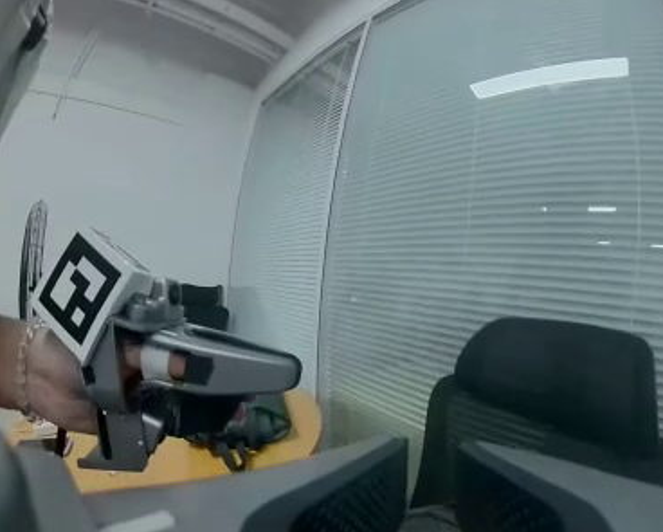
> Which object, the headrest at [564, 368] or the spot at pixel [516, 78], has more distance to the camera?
The spot at pixel [516, 78].
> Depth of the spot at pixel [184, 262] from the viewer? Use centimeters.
185.8 cm.
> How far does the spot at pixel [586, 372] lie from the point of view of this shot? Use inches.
9.9 in.
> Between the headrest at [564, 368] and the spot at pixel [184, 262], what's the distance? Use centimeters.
206.3 cm.
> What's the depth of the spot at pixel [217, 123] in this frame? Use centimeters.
196.7 cm.
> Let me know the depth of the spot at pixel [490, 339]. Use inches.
15.8 in.
